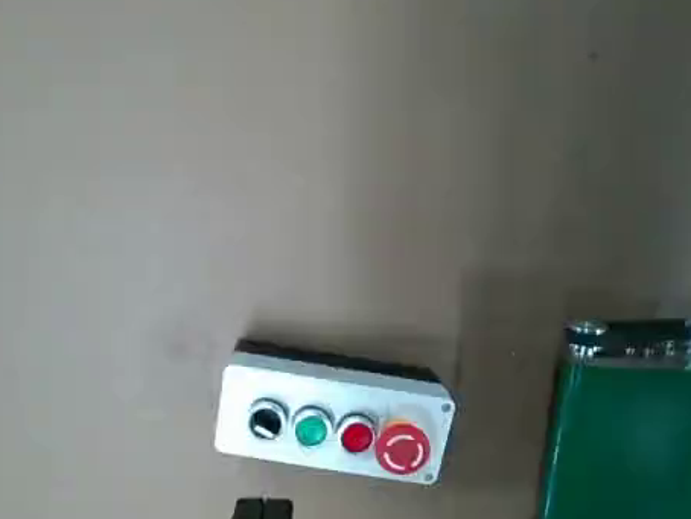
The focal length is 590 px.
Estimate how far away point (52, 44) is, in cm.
42.8
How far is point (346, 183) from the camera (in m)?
0.452
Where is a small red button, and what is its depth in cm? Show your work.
Position in the image: (402, 445)
Endpoints: (376, 448), (429, 448)
Size in the image = 429 - 376 = 53 px
Actual size ≈ 3.8 cm
Distance = focal length · actual size / size in the image = 590 · 3.8 / 53 = 42.3 cm
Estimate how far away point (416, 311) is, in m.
0.479
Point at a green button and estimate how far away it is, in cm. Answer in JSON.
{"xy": [311, 429], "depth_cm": 42.6}
